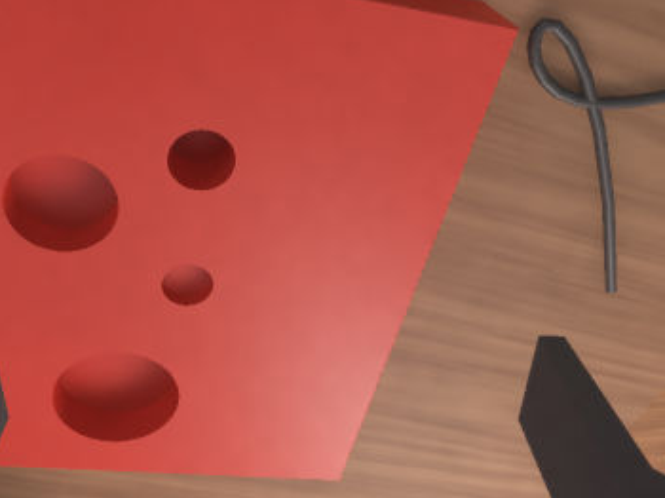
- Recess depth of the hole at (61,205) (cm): 1.3 cm
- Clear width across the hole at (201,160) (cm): 2.0 cm
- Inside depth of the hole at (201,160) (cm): 2.0 cm
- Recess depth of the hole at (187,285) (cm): 0.6 cm
